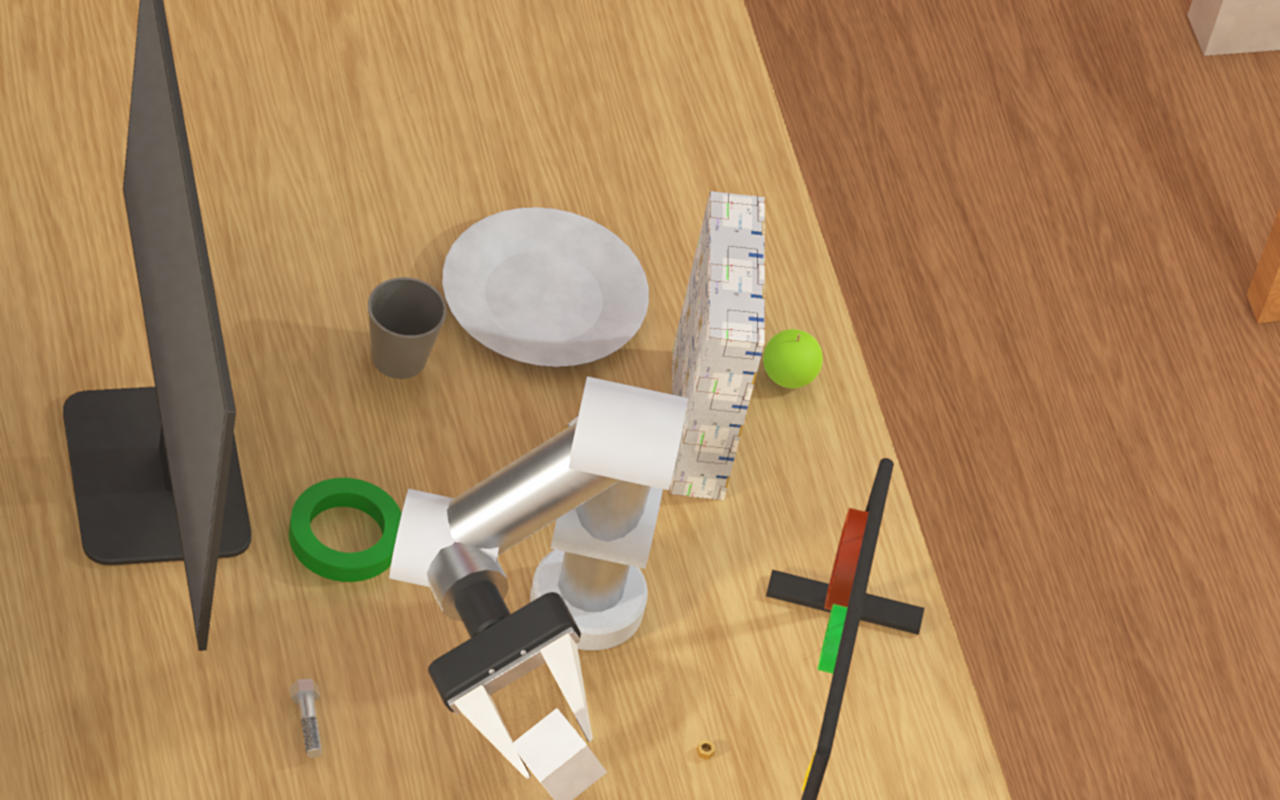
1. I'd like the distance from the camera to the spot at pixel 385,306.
Roughly 4.83 metres.
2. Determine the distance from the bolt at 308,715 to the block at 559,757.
Roughly 0.43 metres.
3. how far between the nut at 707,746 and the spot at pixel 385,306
Roughly 0.60 metres.
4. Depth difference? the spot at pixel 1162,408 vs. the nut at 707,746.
Roughly 1.26 metres.
